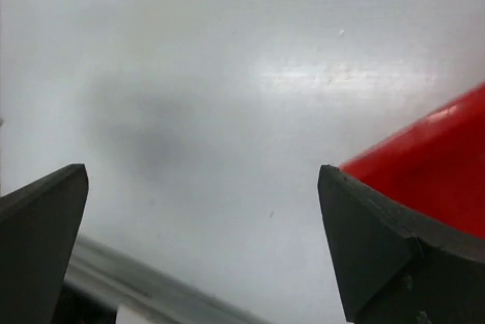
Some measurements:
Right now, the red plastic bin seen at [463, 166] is 22.5 cm from the gripper tips.
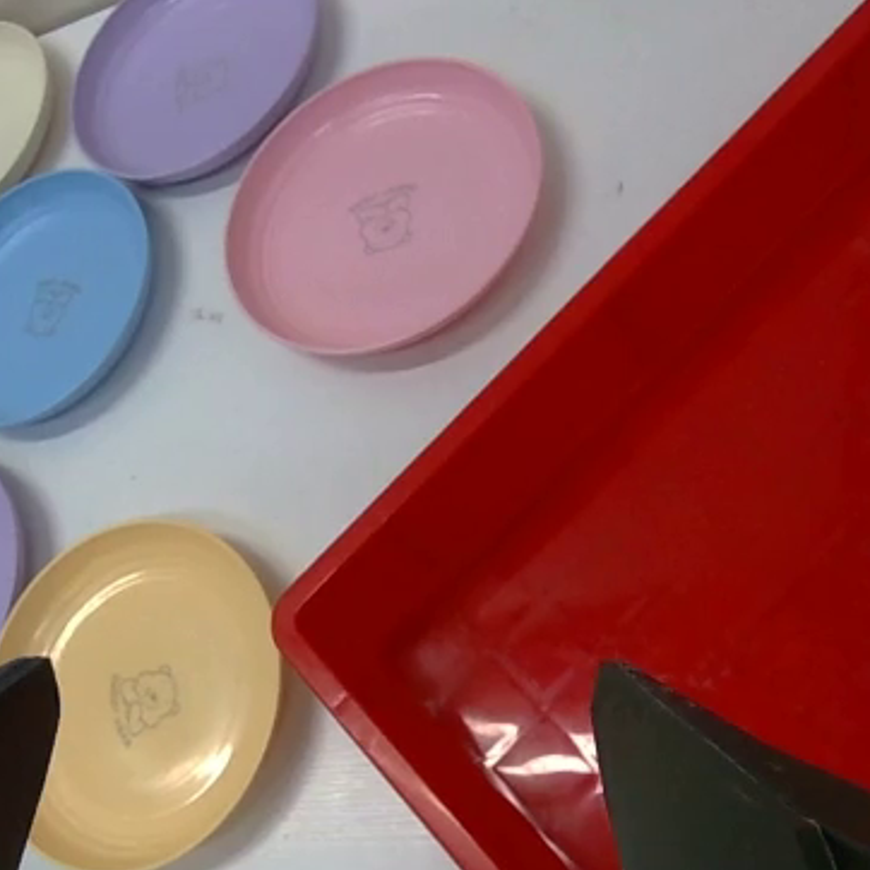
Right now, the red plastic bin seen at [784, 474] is 35.9 cm from the gripper tips.
